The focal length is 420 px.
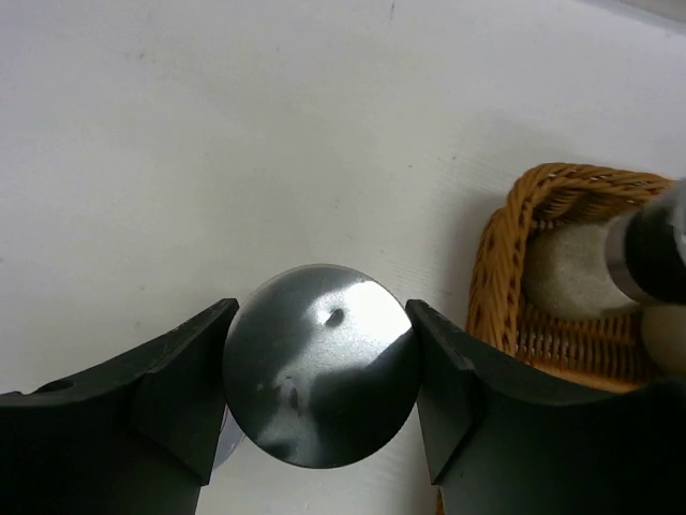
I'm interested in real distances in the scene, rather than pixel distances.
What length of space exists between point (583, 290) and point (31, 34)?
427 millimetres

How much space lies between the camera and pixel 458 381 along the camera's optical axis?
86 mm

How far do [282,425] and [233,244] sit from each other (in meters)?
0.200

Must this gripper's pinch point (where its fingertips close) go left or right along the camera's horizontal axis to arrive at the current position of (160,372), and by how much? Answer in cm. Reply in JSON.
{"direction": "left", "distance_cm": 3.1}

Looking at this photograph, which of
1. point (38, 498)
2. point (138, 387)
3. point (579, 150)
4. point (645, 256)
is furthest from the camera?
point (579, 150)

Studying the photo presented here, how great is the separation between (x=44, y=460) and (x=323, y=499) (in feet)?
0.787

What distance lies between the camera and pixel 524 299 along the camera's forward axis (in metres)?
0.284

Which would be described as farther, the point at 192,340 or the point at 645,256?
the point at 645,256

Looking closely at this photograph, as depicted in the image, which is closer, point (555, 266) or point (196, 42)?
point (555, 266)

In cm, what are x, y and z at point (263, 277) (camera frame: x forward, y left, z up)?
(28.8, 5.0, -1.0)

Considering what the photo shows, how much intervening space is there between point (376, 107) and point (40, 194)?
0.825 feet

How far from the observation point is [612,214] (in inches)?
10.55

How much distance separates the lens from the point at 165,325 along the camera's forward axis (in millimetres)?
278

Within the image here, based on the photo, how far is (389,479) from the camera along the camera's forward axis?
0.265m

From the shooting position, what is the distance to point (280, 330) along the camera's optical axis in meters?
0.112

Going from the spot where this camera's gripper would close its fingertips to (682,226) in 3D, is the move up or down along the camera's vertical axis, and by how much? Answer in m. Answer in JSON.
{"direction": "up", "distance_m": 0.031}

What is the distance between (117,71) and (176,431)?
315mm

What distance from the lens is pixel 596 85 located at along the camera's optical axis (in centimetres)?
33.1

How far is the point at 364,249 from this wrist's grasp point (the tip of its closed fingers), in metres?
0.150

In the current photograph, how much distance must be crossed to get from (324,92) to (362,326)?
0.252 metres

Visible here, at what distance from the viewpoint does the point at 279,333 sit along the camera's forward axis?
11.2 centimetres

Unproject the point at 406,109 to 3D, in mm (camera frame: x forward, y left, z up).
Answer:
(318, -55, 117)

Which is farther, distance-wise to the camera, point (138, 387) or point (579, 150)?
point (579, 150)

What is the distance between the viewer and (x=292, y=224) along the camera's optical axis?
0.296 m

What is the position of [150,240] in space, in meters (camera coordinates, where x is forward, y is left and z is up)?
(0.289, 0.128, 0.016)

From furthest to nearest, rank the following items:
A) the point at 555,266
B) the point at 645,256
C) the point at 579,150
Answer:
the point at 579,150, the point at 555,266, the point at 645,256

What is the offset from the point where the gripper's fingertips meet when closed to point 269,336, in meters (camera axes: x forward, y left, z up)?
(-0.038, 0.013, -0.003)
